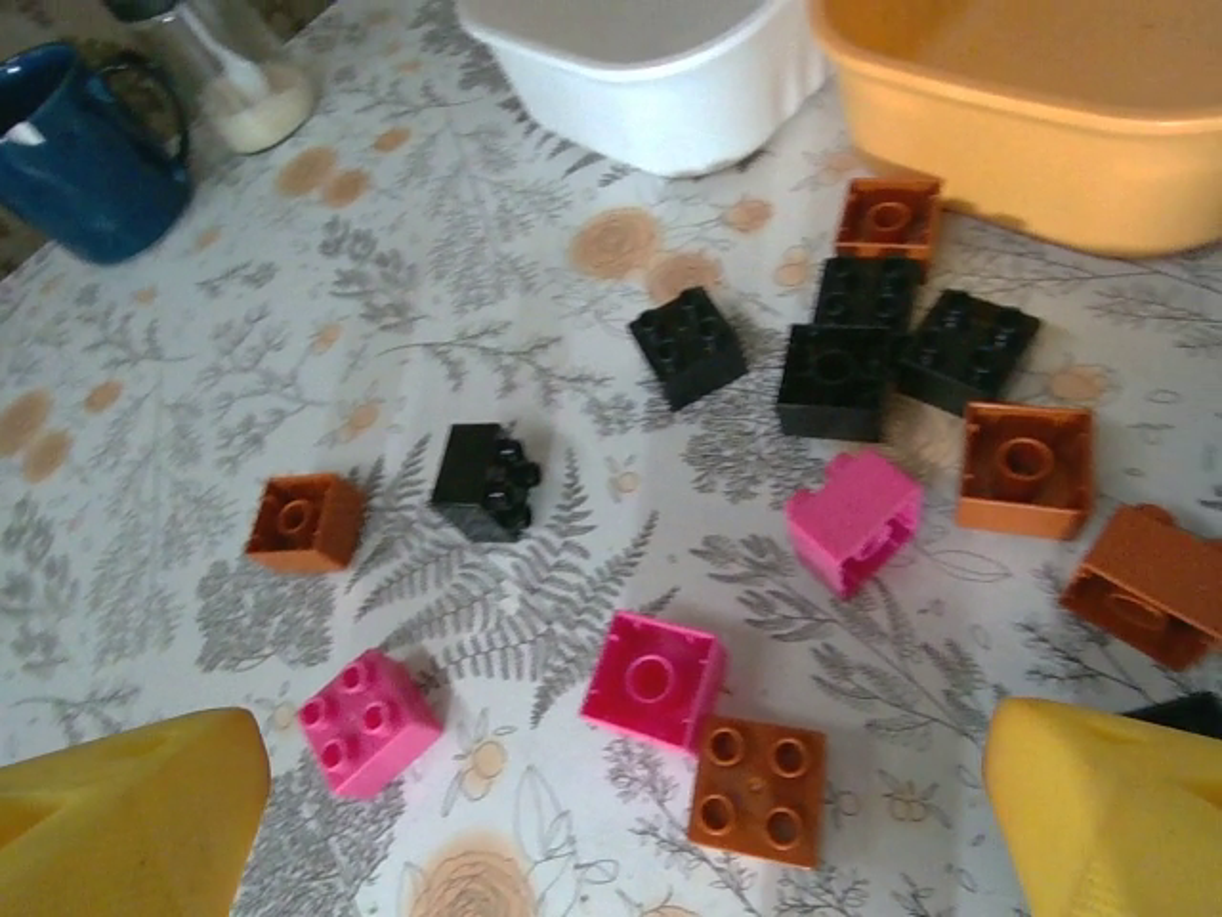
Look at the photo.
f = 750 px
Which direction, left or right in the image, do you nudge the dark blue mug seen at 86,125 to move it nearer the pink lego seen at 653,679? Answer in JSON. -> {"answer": "right"}
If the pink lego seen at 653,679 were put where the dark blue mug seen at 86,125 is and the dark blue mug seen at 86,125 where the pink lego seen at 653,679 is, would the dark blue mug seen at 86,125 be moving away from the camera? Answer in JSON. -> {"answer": "no"}
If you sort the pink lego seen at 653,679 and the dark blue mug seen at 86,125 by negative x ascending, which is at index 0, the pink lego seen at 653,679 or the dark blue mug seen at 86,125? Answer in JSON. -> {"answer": "the pink lego"}
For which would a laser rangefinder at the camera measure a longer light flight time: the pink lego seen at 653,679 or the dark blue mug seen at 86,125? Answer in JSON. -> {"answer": "the dark blue mug"}
